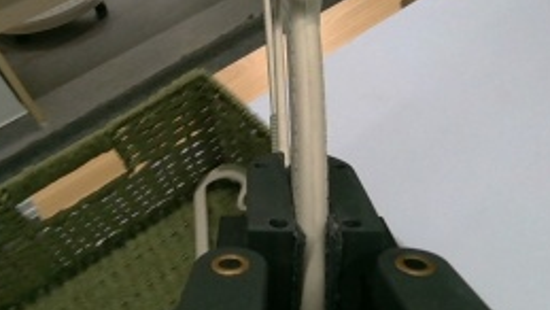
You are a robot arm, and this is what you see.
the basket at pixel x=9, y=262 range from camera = 34 cm.
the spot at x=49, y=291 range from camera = 38 cm.
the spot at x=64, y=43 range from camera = 174 cm.
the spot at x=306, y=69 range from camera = 8 cm.
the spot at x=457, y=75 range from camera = 51 cm.
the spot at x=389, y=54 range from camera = 54 cm.
